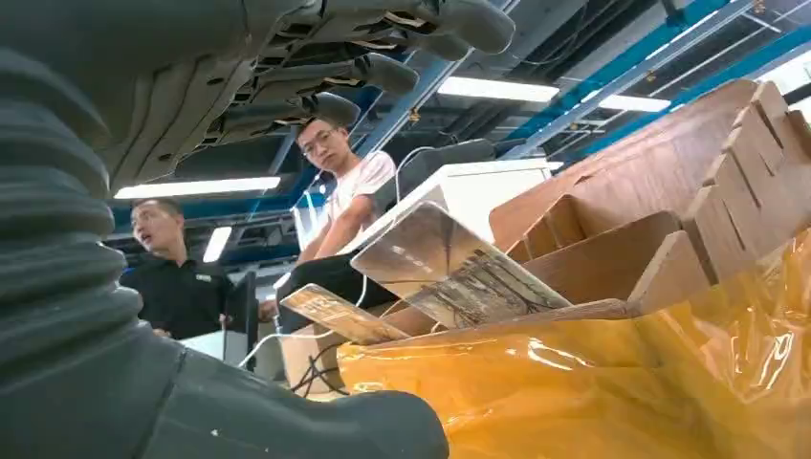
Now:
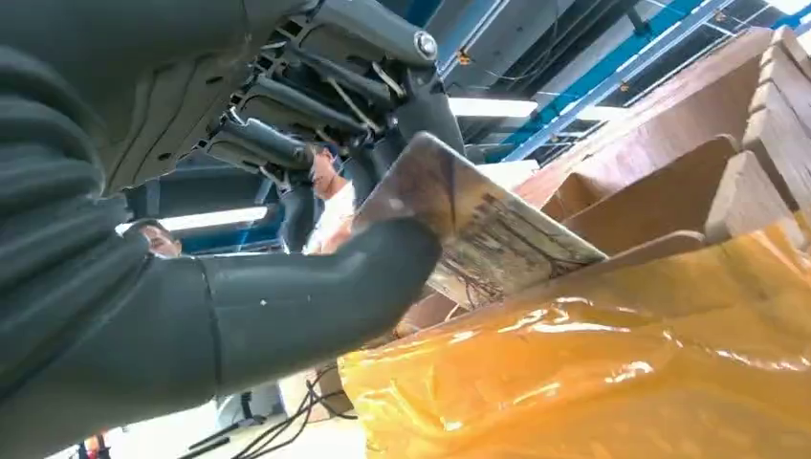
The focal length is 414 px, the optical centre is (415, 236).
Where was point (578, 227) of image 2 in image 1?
[549, 265]
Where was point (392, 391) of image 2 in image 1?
[382, 384]
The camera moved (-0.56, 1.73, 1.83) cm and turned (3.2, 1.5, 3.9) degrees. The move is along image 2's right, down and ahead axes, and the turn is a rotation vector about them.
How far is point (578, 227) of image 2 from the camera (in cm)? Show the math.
In image 1: (549, 265)
Lens distortion: small
With the camera's turn undone = (549, 265) rotated by (-3.2, -1.5, -3.9) degrees = (540, 279)
Parallax in y = 279 - 227 = 52 px
Pixels from centre = 279 - 236 = 43 px
Depth = (focal length * move down - pixels from centre * move ahead) / parallax = (414 * 1.73 - 43 * 1.83) / 52 = (716.22 - 78.69) / 52 = 637.53 / 52 = 12.3 cm
